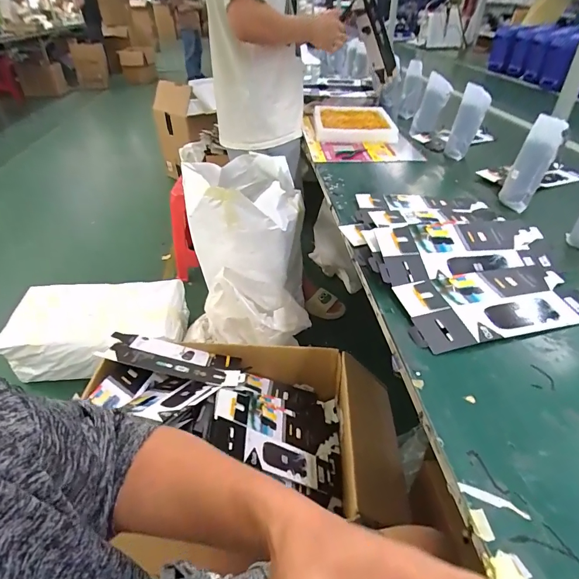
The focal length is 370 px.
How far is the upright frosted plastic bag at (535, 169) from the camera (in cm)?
90.4
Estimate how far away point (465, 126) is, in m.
1.179
